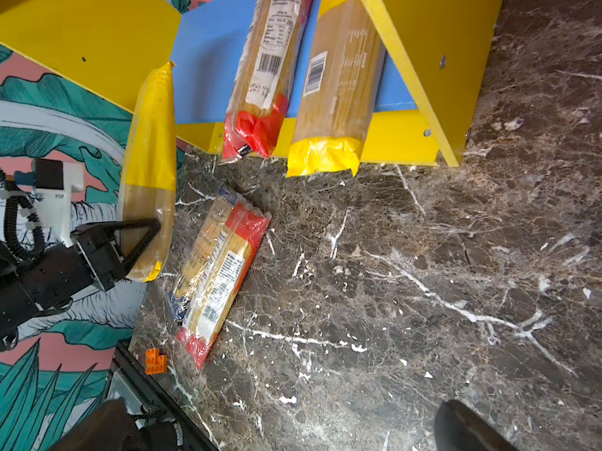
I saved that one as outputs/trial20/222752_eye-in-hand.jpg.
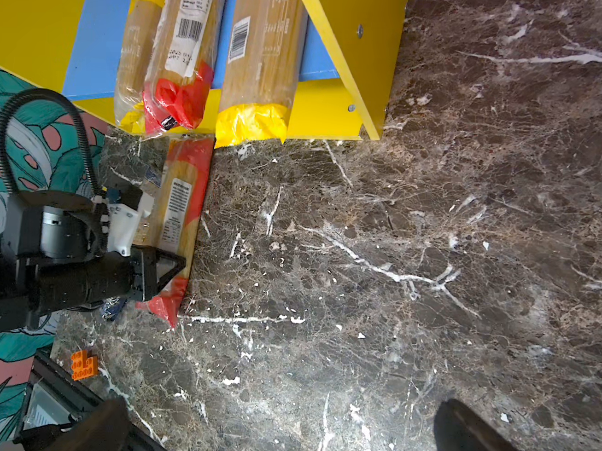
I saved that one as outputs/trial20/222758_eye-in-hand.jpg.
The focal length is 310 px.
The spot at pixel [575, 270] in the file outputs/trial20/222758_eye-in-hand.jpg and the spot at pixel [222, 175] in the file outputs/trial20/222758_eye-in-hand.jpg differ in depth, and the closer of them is the spot at pixel [575, 270] in the file outputs/trial20/222758_eye-in-hand.jpg.
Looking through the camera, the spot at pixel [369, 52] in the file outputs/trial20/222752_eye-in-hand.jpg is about 29.7 cm away.
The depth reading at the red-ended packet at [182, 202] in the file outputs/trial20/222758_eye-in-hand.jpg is 49.5 cm.
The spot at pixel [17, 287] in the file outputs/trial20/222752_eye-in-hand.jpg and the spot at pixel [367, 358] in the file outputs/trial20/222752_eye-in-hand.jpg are 39.8 cm apart.
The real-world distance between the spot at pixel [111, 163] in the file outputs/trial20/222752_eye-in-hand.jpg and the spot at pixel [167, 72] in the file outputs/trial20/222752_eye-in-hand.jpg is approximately 39.2 cm.
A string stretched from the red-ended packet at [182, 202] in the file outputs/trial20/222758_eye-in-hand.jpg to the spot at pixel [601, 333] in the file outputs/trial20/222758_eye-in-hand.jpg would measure 52.0 cm.
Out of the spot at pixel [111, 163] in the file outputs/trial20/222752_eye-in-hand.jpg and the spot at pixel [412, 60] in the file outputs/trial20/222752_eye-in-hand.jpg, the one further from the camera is the spot at pixel [111, 163] in the file outputs/trial20/222752_eye-in-hand.jpg.
